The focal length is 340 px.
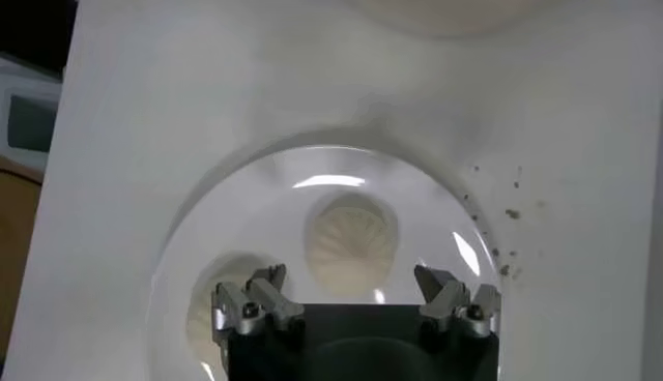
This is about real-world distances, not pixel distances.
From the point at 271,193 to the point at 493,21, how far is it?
28.4 centimetres

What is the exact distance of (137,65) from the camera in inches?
12.62

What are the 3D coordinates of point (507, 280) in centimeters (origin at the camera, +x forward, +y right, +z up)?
(33.7, 17.0, -8.4)

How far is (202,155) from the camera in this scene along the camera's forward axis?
32.1 centimetres

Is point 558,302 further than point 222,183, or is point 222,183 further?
point 558,302

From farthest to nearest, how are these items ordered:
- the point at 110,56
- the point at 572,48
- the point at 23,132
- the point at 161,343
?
the point at 23,132 > the point at 572,48 > the point at 110,56 > the point at 161,343

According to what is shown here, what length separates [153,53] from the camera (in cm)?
32.2

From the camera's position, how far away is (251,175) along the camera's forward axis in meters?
0.30

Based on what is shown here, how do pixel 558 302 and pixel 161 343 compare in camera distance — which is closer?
pixel 161 343

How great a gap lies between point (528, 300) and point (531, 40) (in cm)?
26.4

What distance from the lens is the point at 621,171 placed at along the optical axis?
0.35 metres

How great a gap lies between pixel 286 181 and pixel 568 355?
12.82 inches

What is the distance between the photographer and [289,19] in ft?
1.09

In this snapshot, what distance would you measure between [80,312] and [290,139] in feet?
0.80

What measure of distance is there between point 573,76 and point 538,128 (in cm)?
7.0

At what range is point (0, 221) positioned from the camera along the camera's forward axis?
1018 mm

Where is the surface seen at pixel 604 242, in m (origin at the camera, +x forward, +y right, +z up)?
(0.347, 0.274, -0.049)

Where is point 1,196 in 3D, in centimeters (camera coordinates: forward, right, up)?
(101.4, -99.2, -0.5)

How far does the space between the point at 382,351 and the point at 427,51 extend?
0.30 m

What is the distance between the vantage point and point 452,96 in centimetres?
34.2

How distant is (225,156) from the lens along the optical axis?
0.32 metres

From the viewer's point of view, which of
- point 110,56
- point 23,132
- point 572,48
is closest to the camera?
point 110,56

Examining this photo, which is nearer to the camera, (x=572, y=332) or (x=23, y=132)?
(x=572, y=332)
